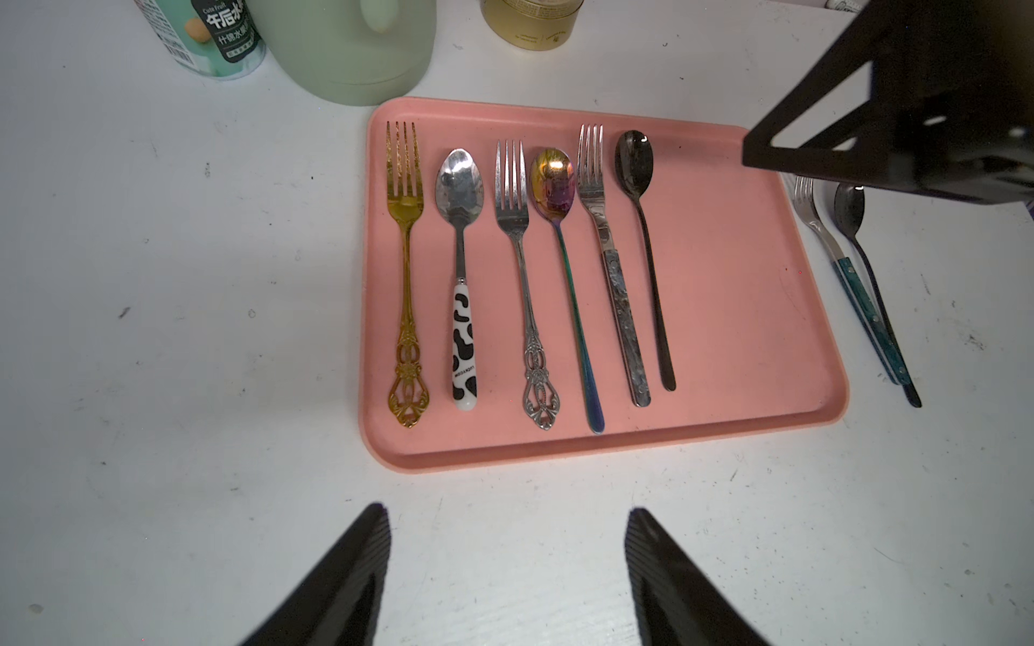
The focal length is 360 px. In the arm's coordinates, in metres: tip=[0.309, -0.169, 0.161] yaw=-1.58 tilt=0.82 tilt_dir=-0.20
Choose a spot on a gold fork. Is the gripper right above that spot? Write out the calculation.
Gold fork: at (407, 398)
Going straight down, the gripper lands at: (463, 477)
Offset right in the picture ≈ -0.038 m
Offset up in the picture ≈ 0.047 m
Picture right, in the arm's axes = (cos(yaw), sin(yaw)) = (cos(-1.58), sin(-1.58)) = (-0.009, -1.000)
Picture up, in the arm's axes = (-sin(yaw), cos(yaw)) = (1.000, -0.009)
Move = offset right × picture right + offset up × picture up = -0.038 × (-0.009, -1.000) + 0.047 × (1.000, -0.009) = (0.047, 0.038) m
New position = tip + move = (0.309, -0.169) + (0.047, 0.038) = (0.356, -0.131) m
Length of the move = √(0.047² + 0.038²) = 0.060 m
Lined up (within 0.02 m)? 0.060 ≥ 0.02, so no
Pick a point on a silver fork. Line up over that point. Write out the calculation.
Silver fork: at (511, 194)
Going straight down, the gripper lands at: (463, 477)
Offset right in the picture ≈ 0.030 m
Offset up in the picture ≈ 0.202 m
Picture right, in the arm's axes = (cos(yaw), sin(yaw)) = (cos(-1.58), sin(-1.58)) = (-0.009, -1.000)
Picture up, in the arm's axes = (-sin(yaw), cos(yaw)) = (1.000, -0.009)
Move = offset right × picture right + offset up × picture up = 0.030 × (-0.009, -1.000) + 0.202 × (1.000, -0.009) = (0.202, -0.032) m
New position = tip + move = (0.309, -0.169) + (0.202, -0.032) = (0.511, -0.201) m
Length of the move = √(0.202² + (-0.032)²) = 0.205 m
Lined up to begin with (within 0.02 m)? 0.205 ≥ 0.02, so no
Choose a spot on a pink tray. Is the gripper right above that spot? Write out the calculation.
Pink tray: at (759, 369)
Going straight down, the gripper lands at: (463, 477)
Offset right in the picture ≈ 0.240 m
Offset up in the picture ≈ 0.075 m
Picture right, in the arm's axes = (cos(yaw), sin(yaw)) = (cos(-1.58), sin(-1.58)) = (-0.009, -1.000)
Picture up, in the arm's axes = (-sin(yaw), cos(yaw)) = (1.000, -0.009)
Move = offset right × picture right + offset up × picture up = 0.240 × (-0.009, -1.000) + 0.075 × (1.000, -0.009) = (0.073, -0.241) m
New position = tip + move = (0.309, -0.169) + (0.073, -0.241) = (0.382, -0.410) m
Length of the move = √(0.073² + (-0.241)²) = 0.252 m
Lined up (within 0.02 m)? 0.252 ≥ 0.02, so no
